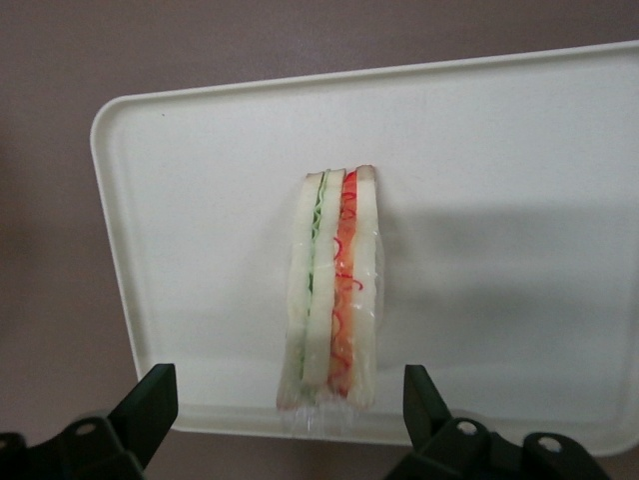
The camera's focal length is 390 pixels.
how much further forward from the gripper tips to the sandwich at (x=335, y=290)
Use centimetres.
3.7 cm more.
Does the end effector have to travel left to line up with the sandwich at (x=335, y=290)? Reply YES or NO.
NO
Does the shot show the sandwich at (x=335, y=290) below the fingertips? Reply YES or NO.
NO.
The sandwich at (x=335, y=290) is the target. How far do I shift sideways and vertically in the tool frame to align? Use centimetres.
Move the gripper 1.9 cm to the right and 2.4 cm up.
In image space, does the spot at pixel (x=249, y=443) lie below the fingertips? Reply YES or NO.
YES.
